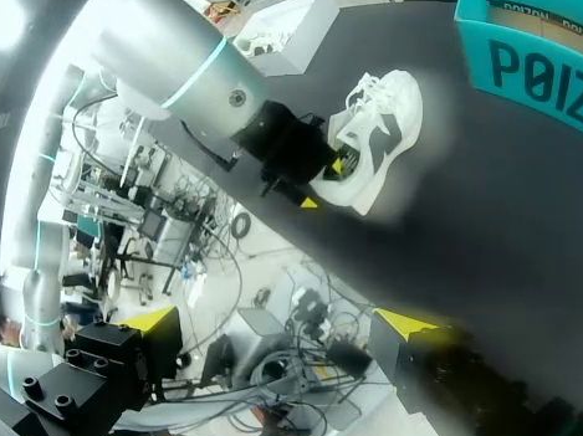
Question: Compute the depth of point 346,247 in camera coordinates. Spell it out.
Answer: Four hundred fifty-two millimetres

Question: Please report the distance between the lens and point 445,199. Spell it out.
Answer: Three hundred fifty-seven millimetres

Question: What's the range from the camera to point 246,406? Spell it out.
Answer: Eight hundred sixty-nine millimetres

